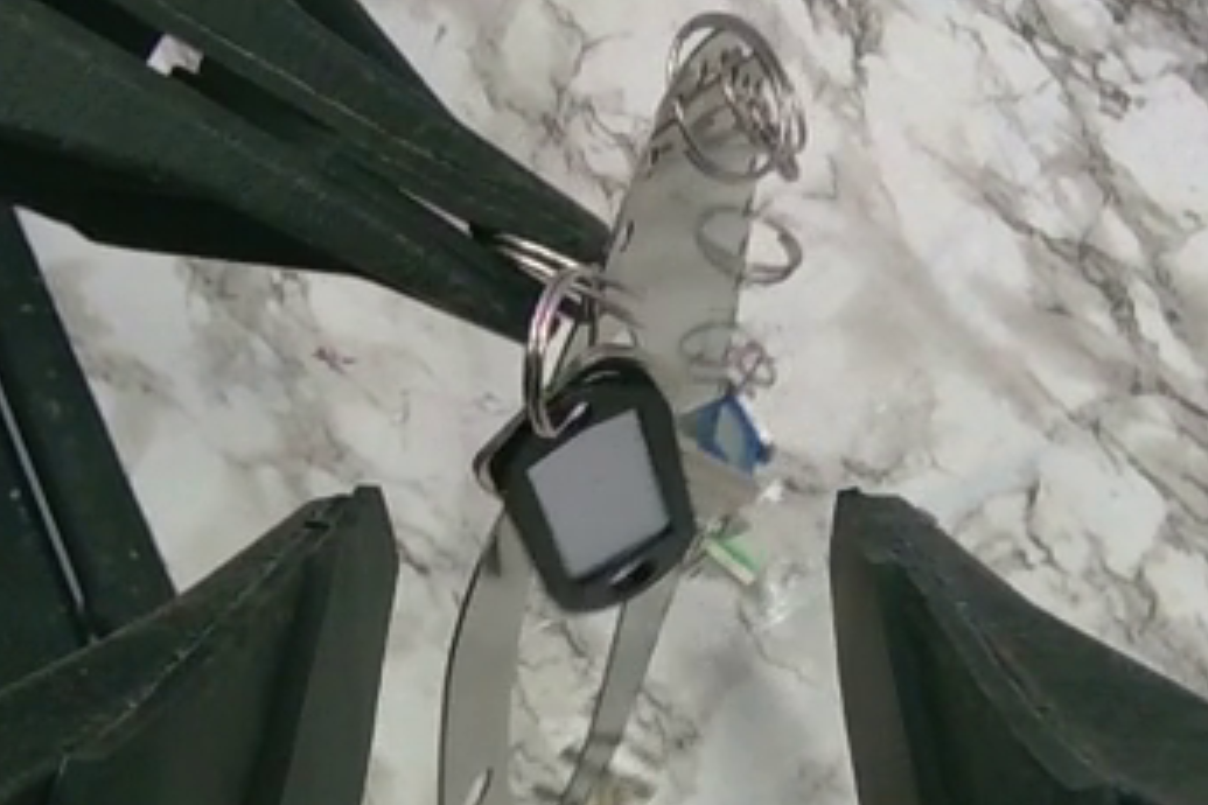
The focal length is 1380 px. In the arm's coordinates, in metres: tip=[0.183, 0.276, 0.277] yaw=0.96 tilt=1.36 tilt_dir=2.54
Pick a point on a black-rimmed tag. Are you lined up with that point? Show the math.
Black-rimmed tag: pixel (589, 498)
Going straight down, the gripper lands at: (610, 549)
Error right in the image ≈ -0.002 m
Error up in the image ≈ 0.005 m
Image right, in the arm's axes = (cos(yaw), sin(yaw)) = (cos(0.96), sin(0.96)) = (0.574, 0.819)
Image up, in the arm's axes = (-sin(yaw), cos(yaw)) = (-0.819, 0.574)
Move = error right × image right + error up × image up = -0.002 × (0.574, 0.819) + 0.005 × (-0.819, 0.574) = (-0.005, 0.001) m
Goal = tip + move = (0.183, 0.276) + (-0.005, 0.001) = (0.178, 0.277) m
Length of the move = √((-0.005)² + 0.001²) = 0.005 m
Lined up (within 0.02 m)? 0.005 < 0.02, so yes
